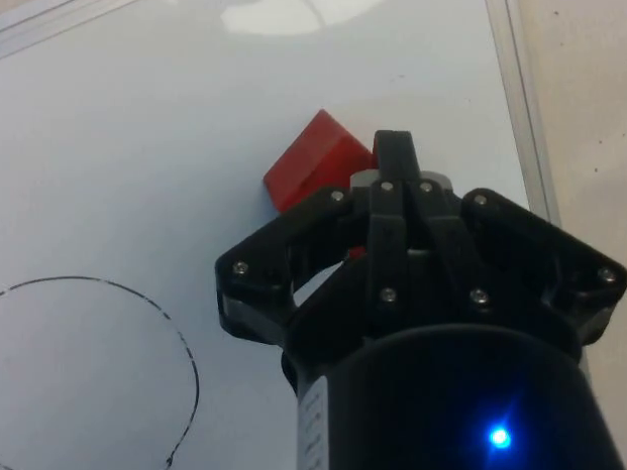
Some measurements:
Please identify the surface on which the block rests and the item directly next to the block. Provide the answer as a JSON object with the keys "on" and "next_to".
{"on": "white board", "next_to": "black gripper"}
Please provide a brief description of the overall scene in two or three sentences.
A black robotic gripper with a glowing blue light is positioned over a white board. A red block lies beside the gripper's fingers, and part of a curved black line is drawn on the board at the lower left. A pale, speckled surface is visible beyond the board's edge on the right.
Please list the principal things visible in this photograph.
Black gripper, red block, white board, curved black line, blue light
The cube at pixel x=312, y=162 is how far from the camera in cm?
~28cm
